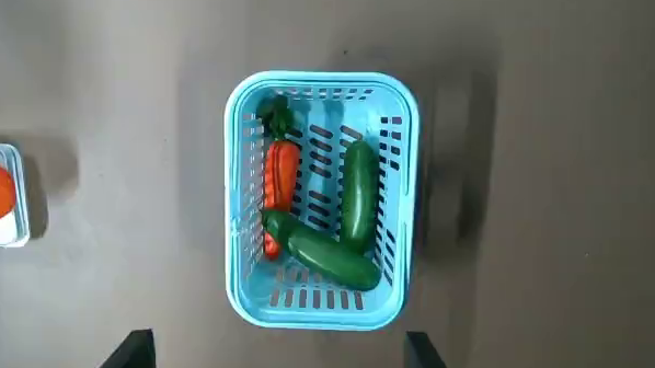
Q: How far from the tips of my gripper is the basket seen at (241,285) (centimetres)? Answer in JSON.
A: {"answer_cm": 32.9}
